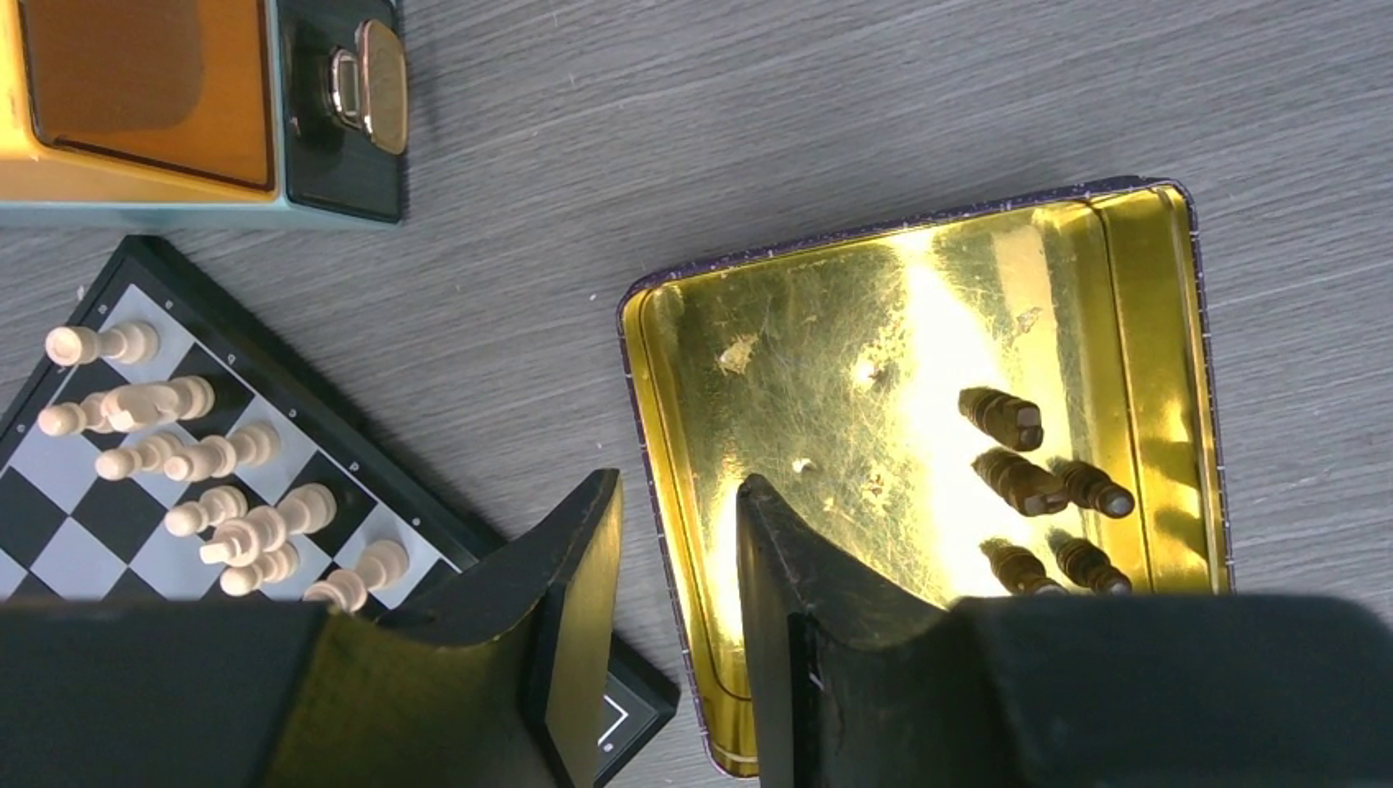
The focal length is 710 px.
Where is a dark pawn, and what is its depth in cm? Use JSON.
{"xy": [999, 411], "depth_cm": 23.5}
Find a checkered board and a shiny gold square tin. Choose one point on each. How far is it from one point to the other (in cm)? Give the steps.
Checkered board: at (89, 549), depth ~ 28.7 cm
Shiny gold square tin: at (810, 345), depth ~ 26.4 cm
Offset across the image ~ 30.1 cm
Depth offset = 28.7 - 26.4 = 2.3 cm
Distance = sqrt(offset across the image**2 + depth offset**2) = sqrt(30.1**2 + 2.3**2) = 30.2 cm
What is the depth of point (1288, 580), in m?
0.263
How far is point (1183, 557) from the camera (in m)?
0.241
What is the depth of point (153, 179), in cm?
15.9
